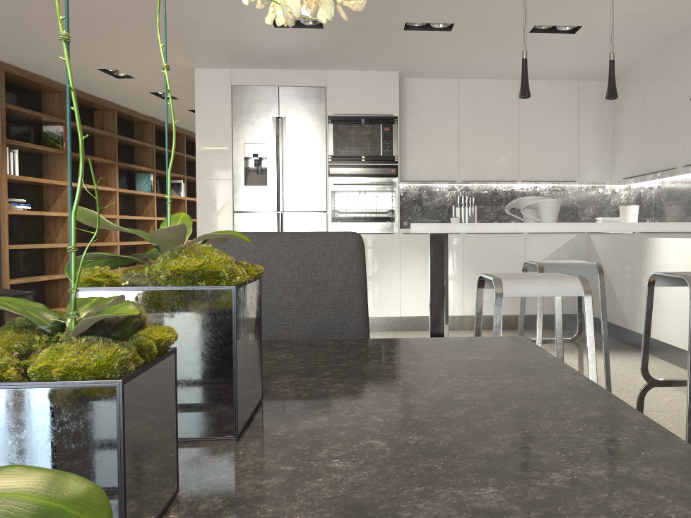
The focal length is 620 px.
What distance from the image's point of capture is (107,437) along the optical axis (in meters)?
0.39

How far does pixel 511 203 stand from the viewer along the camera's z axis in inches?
119

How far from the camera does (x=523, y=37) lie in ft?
15.7

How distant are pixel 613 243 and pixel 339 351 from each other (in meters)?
4.79

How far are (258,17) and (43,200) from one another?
361cm

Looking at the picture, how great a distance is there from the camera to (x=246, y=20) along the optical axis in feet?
15.0

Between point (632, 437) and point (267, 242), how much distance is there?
1021 mm

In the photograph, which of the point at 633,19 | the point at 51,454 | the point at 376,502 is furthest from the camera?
the point at 633,19

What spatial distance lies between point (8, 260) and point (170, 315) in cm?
603

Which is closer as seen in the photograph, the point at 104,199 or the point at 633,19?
the point at 633,19

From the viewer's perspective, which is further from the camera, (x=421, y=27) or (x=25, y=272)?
(x=25, y=272)

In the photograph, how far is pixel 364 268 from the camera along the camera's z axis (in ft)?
4.79

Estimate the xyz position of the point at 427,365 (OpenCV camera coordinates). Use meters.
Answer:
(0.12, 0.16, 0.94)

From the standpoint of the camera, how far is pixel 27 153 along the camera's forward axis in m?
6.62

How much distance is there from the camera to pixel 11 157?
19.7 ft

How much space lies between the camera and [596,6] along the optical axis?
4.06 metres

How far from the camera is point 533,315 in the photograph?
597 centimetres

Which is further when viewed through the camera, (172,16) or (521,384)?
(172,16)

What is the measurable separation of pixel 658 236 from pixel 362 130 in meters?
2.84

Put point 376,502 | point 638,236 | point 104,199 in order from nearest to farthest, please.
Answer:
point 376,502, point 638,236, point 104,199

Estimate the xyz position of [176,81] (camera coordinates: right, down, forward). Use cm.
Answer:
(-170, -180, 648)

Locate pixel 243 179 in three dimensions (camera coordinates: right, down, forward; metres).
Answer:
(-0.95, -0.75, 5.97)

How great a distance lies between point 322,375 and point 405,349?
225 mm
